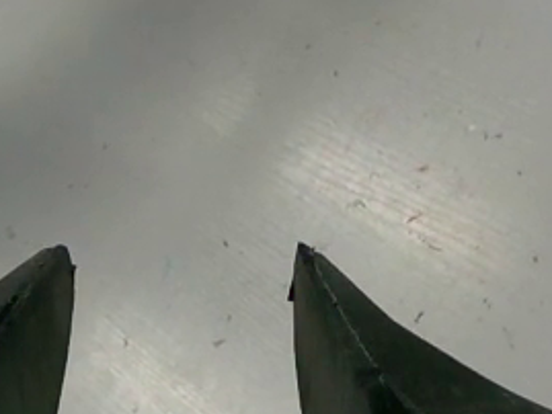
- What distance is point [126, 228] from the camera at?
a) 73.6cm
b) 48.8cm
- b
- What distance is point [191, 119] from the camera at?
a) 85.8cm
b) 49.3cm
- b
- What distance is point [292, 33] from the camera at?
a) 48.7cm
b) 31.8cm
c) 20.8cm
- a
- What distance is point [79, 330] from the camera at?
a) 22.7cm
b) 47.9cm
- b
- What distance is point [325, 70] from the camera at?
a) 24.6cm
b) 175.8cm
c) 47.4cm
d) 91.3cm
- c
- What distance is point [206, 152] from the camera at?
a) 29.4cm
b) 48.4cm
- b
